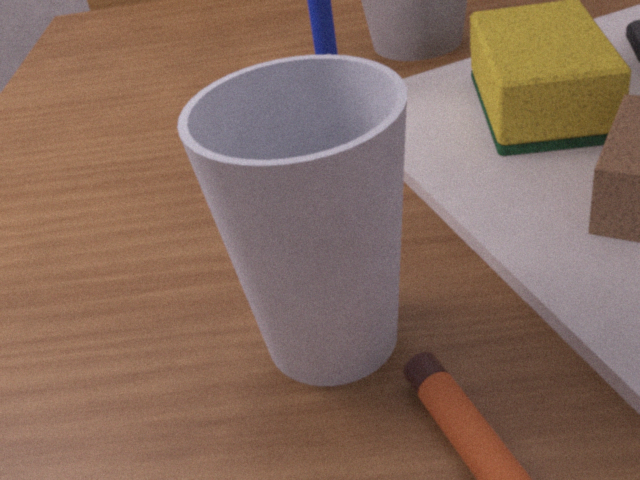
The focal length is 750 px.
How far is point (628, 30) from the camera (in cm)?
45.9
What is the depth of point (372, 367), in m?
0.284
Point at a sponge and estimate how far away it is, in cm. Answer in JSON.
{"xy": [545, 77], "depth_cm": 35.4}
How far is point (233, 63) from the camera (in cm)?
54.0
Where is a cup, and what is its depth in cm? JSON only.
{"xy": [309, 208], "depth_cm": 22.4}
